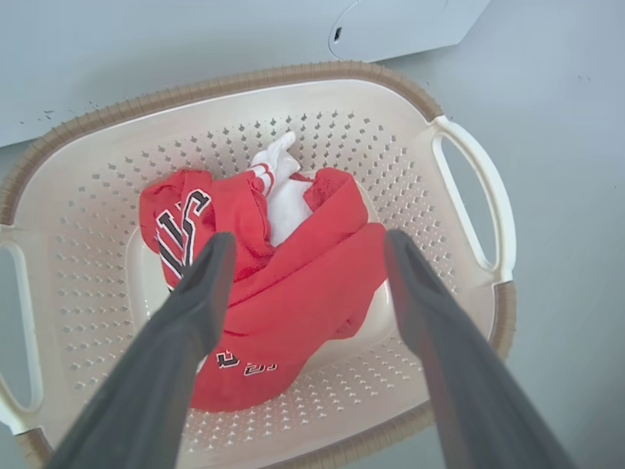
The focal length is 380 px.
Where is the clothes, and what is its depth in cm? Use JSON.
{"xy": [296, 290], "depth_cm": 28.9}
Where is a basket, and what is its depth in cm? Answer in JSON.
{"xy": [81, 260], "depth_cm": 29.8}
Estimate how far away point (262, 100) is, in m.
0.275
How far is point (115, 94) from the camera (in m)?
0.338
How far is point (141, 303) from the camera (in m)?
0.356
